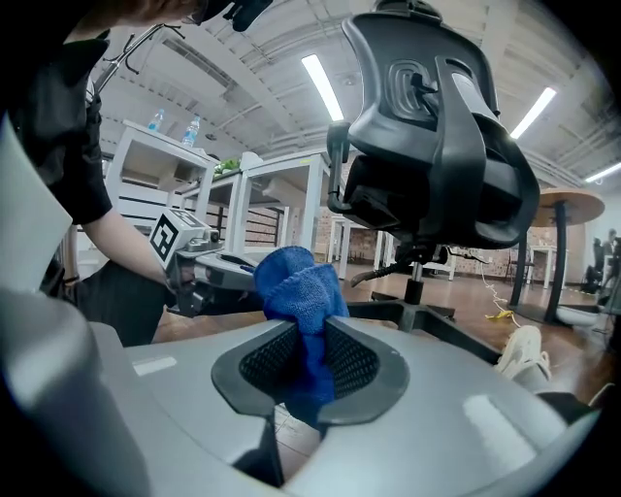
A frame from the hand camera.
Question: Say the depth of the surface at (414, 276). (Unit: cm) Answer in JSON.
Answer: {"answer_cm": 38.4}

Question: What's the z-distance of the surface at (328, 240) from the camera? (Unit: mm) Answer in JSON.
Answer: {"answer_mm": 2969}

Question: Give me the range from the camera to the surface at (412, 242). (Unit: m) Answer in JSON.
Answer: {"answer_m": 0.335}

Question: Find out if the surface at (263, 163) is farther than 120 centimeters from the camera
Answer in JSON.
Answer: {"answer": false}

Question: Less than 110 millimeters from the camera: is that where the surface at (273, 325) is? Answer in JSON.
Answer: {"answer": true}

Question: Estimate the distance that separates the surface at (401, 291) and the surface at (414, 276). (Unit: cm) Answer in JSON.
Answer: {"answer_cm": 85.4}

